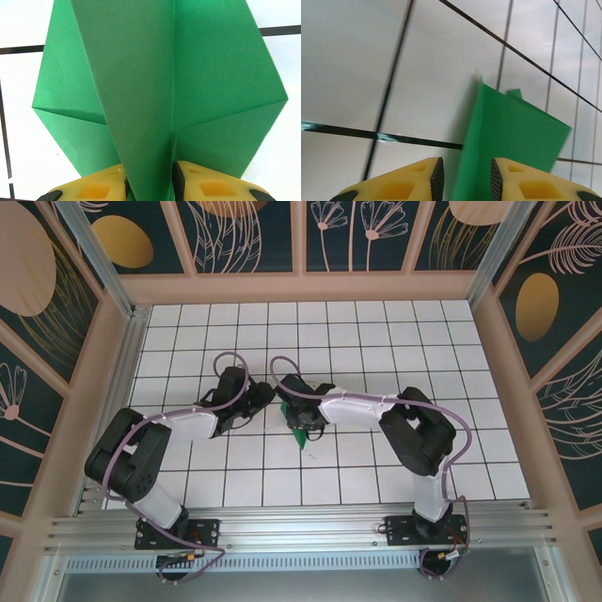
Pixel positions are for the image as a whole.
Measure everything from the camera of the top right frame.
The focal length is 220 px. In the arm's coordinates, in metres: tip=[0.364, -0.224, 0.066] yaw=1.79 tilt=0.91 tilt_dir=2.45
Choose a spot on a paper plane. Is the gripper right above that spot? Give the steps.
Paper plane: pixel (515, 130)
Where the gripper would land: (401, 146)
Gap right in the image: about 0.092 m
Gap up in the image: about 0.002 m
Image right, in the arm's axes = (cos(yaw), sin(yaw)) = (cos(1.79), sin(1.79)) = (-0.217, 0.976)
Image up, in the arm's axes = (-sin(yaw), cos(yaw)) = (-0.976, -0.217)
Move = gap right * image right + gap up * image up = 0.092 * (-0.217, 0.976) + 0.002 * (-0.976, -0.217) = (-0.022, 0.089) m
Target = tip + move = (0.364, -0.224) + (-0.022, 0.089) = (0.342, -0.135) m
Distance to move = sqrt((-0.022)^2 + 0.089^2) = 0.092 m
Lined up (within 0.02 m)? 0.092 >= 0.02, so no
